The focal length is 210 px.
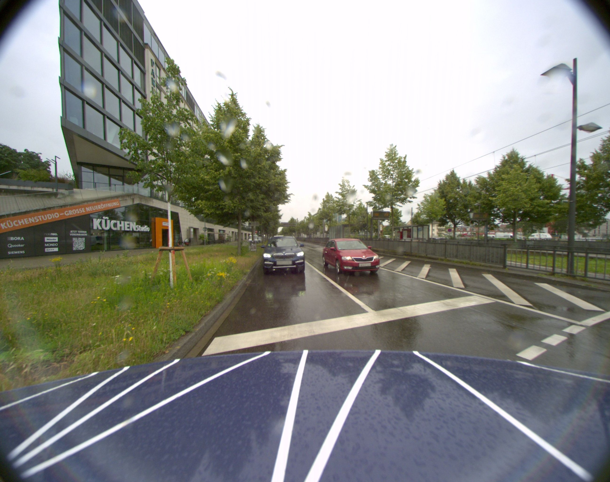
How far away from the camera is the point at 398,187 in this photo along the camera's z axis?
15458 mm

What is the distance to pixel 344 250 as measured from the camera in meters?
10.7

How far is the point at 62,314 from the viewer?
4050 millimetres

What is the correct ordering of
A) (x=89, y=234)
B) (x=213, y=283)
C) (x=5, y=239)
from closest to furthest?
(x=213, y=283) → (x=5, y=239) → (x=89, y=234)

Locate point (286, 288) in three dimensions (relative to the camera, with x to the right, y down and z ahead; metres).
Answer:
(-0.66, 1.50, 7.13)

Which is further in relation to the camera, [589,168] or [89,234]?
[589,168]

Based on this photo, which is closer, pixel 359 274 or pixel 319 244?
pixel 359 274

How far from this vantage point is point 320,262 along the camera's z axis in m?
12.0

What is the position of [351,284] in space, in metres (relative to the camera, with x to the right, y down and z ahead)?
(1.70, 1.52, 7.96)

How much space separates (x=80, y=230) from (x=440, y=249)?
26.6 meters

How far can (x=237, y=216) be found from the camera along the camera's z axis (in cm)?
1478

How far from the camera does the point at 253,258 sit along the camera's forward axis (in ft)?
48.3

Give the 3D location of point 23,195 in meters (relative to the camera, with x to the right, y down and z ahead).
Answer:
(-22.62, -3.79, 17.16)

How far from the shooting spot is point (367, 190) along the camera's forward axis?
674 inches

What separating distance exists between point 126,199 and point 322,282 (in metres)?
25.2

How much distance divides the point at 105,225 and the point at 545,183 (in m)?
51.5

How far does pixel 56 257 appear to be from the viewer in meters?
15.4

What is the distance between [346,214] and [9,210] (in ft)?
88.0

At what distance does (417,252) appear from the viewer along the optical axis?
1317 centimetres

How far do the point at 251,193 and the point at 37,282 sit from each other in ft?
39.6

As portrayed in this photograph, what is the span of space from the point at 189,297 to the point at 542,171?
4086cm

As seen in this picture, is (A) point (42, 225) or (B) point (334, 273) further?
(A) point (42, 225)

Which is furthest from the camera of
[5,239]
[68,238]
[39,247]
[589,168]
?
[589,168]
